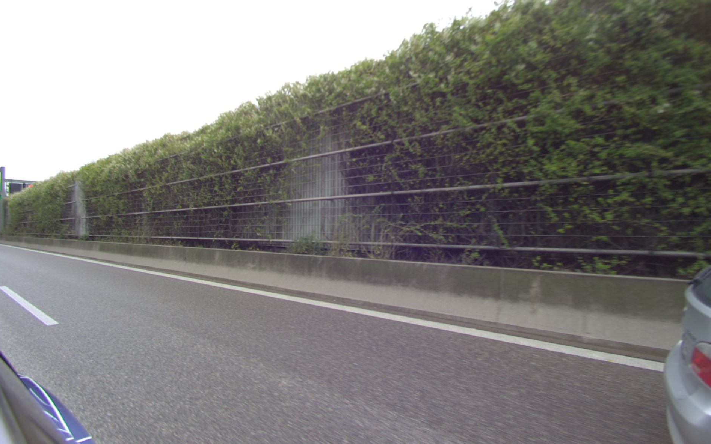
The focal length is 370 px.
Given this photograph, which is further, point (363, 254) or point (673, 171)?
point (363, 254)

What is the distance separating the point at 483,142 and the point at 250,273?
6252 mm

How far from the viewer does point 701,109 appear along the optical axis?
14.8ft

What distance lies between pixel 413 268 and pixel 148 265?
1081 centimetres

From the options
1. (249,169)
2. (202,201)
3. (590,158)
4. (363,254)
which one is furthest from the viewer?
(202,201)

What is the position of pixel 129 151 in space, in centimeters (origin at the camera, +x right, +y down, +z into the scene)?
(-1017, -309, 1667)

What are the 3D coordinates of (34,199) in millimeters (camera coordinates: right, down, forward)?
(-25279, -1710, 29175)

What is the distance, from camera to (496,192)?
6.25 metres

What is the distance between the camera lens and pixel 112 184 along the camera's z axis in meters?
17.5

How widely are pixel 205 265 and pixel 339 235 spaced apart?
16.7 feet

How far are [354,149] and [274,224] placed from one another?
3.57 m

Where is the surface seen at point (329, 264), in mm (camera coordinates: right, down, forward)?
(-529, 851, 7659)

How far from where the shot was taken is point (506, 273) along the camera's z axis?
543 centimetres

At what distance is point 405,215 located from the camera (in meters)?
7.54

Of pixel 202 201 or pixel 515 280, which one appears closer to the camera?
pixel 515 280

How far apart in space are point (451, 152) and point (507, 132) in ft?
3.23

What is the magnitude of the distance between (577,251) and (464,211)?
177 cm

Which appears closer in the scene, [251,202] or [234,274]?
[234,274]

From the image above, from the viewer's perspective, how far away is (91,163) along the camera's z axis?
67.7 feet

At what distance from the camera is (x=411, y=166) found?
723 cm

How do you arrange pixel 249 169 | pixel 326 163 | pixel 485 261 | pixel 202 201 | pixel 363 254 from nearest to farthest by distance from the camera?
pixel 485 261
pixel 363 254
pixel 326 163
pixel 249 169
pixel 202 201

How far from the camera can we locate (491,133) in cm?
609

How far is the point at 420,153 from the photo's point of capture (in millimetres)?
7031
